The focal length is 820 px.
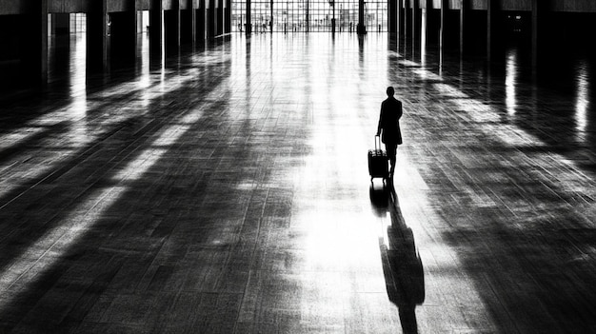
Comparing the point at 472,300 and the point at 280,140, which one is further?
the point at 280,140

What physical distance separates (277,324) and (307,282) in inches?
50.9

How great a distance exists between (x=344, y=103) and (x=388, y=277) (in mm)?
17035

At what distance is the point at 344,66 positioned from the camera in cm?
4172

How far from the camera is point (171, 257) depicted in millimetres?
10078

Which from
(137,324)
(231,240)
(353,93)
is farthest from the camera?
(353,93)

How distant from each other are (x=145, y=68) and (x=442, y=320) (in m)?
33.4

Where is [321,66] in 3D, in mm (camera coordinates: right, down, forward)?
(1191, -5153, 41906)

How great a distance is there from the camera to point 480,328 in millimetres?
7727

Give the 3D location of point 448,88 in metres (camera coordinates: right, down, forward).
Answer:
(5.62, -2.94, 30.56)

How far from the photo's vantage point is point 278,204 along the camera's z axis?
1288 centimetres

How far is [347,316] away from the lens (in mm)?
8070

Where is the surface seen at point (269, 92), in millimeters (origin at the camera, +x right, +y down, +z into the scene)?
(-1003, -2653, 29312)

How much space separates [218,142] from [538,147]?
23.2ft

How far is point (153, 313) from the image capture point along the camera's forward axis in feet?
26.8

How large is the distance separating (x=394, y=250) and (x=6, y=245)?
497cm

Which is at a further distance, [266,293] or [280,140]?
[280,140]

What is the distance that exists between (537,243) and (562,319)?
2.79m

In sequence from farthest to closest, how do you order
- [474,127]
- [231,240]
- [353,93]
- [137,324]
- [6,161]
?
[353,93] > [474,127] > [6,161] > [231,240] > [137,324]

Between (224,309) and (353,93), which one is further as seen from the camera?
(353,93)

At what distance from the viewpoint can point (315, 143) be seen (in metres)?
18.5

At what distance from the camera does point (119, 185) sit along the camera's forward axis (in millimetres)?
14180

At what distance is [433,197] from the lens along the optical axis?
13.3m
